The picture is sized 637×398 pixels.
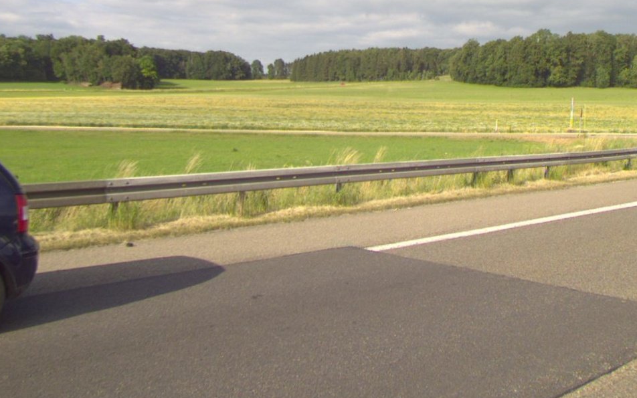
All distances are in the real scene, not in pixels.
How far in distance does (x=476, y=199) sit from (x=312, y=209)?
370 cm

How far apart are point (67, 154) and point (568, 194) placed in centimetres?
3731

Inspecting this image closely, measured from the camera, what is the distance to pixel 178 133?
6593 cm

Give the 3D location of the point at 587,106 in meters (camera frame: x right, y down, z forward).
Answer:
(27.60, -9.05, 65.84)

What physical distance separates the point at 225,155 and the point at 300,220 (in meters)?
33.4

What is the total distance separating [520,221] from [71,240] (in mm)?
6310

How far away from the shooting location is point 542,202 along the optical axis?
12.2m

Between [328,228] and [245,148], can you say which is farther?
[245,148]

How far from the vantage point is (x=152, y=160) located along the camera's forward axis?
4011 cm

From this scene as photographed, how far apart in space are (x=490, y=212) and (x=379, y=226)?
94.7 inches

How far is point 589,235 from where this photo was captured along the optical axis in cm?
865

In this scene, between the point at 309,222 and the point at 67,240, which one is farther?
the point at 309,222

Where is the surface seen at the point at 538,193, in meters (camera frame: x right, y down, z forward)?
(4.59, -0.10, 13.65)

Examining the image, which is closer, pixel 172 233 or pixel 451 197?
pixel 172 233

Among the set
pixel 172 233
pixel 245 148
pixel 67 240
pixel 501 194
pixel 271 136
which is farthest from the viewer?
pixel 271 136

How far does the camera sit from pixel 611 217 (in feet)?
34.0

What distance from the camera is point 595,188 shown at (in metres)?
14.5

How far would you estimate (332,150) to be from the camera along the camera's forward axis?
4773 cm

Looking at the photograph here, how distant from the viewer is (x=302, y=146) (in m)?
52.1

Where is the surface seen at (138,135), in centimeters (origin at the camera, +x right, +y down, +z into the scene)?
(-1749, -605, 6577)

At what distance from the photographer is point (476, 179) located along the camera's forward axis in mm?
14247

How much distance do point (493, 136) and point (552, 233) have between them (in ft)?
175

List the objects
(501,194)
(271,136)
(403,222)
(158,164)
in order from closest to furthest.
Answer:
(403,222) < (501,194) < (158,164) < (271,136)
